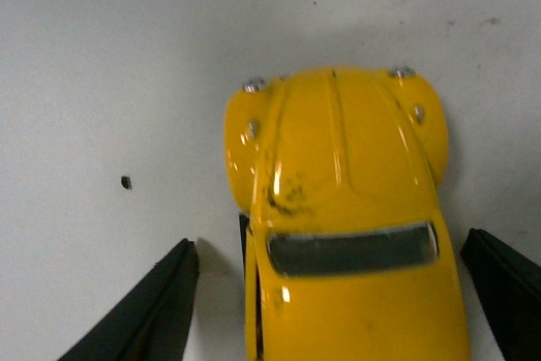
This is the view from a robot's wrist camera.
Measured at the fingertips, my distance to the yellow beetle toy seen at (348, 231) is 2.4 cm.
